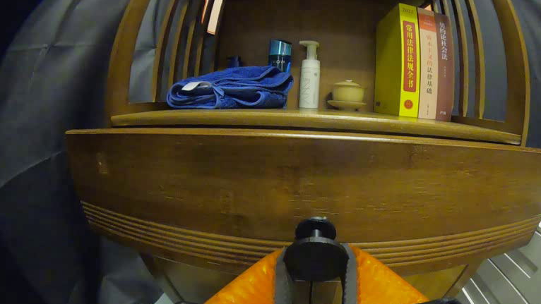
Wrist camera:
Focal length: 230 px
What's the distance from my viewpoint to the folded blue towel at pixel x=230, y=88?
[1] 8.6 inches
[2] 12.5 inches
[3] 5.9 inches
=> [2]
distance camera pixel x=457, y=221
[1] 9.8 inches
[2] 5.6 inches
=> [2]
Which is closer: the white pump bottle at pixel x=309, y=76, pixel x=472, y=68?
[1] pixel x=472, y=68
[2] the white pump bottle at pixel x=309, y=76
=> [1]
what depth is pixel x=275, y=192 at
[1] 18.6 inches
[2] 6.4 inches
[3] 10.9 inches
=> [2]
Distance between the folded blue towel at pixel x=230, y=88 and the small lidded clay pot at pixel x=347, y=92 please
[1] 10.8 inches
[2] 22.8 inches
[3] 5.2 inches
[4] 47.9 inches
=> [1]
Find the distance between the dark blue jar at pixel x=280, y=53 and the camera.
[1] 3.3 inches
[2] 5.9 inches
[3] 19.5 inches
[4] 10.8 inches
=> [3]
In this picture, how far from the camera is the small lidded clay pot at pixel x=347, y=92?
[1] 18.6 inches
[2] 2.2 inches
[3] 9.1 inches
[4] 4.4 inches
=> [1]
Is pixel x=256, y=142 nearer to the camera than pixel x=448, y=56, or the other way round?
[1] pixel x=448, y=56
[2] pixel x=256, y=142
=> [2]
